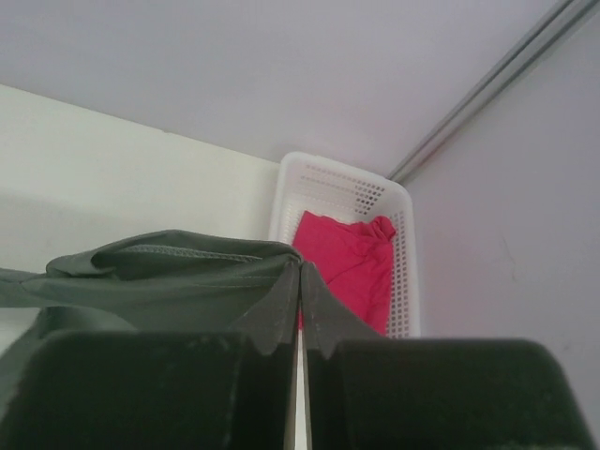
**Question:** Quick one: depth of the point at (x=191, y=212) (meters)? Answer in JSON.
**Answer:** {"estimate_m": 0.651}

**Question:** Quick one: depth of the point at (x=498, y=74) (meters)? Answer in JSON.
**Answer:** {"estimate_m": 0.516}

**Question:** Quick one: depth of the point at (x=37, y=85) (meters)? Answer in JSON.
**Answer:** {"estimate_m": 0.630}

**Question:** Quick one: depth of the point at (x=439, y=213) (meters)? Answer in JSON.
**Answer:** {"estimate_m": 0.625}

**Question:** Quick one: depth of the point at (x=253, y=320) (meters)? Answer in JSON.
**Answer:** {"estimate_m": 0.086}

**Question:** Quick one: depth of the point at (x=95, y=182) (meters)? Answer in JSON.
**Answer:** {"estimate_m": 0.615}

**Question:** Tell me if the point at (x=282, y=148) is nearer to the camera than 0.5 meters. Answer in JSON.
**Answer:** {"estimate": false}

